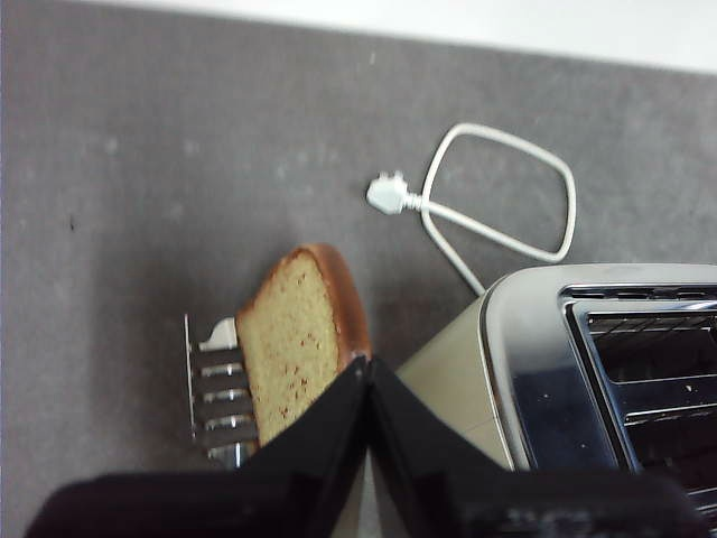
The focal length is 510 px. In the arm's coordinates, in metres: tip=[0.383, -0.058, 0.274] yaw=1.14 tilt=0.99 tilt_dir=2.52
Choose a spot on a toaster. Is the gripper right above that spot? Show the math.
Toaster: at (578, 367)
Where the gripper would land: (258, 524)
Offset right in the image ~ 0.126 m
Offset up in the image ~ 0.047 m
Image right, in the arm's axes = (cos(yaw), sin(yaw)) = (cos(1.14), sin(1.14)) = (0.418, 0.909)
Image up, in the arm's axes = (-sin(yaw), cos(yaw)) = (-0.909, 0.418)
Move = offset right * image right + offset up * image up = 0.126 * (0.418, 0.909) + 0.047 * (-0.909, 0.418) = (0.010, 0.134) m
New position = tip + move = (0.383, -0.058) + (0.010, 0.134) = (0.393, 0.076) m
Distance to move = sqrt(0.010**2 + 0.134**2) = 0.134 m
Lined up (within 0.02 m)? 0.134 >= 0.02, so no
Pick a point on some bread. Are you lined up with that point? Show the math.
Bread: at (303, 327)
Where the gripper would land: (258, 524)
Offset right in the image ~ 0.003 m
Offset up in the image ~ 0.087 m
Image right, in the arm's axes = (cos(yaw), sin(yaw)) = (cos(1.14), sin(1.14)) = (0.418, 0.909)
Image up, in the arm's axes = (-sin(yaw), cos(yaw)) = (-0.909, 0.418)
Move = offset right * image right + offset up * image up = 0.003 * (0.418, 0.909) + 0.087 * (-0.909, 0.418) = (-0.078, 0.039) m
New position = tip + move = (0.383, -0.058) + (-0.078, 0.039) = (0.305, -0.019) m
Distance to move = sqrt((-0.078)**2 + 0.039**2) = 0.087 m
Lined up (within 0.02 m)? 0.087 >= 0.02, so no
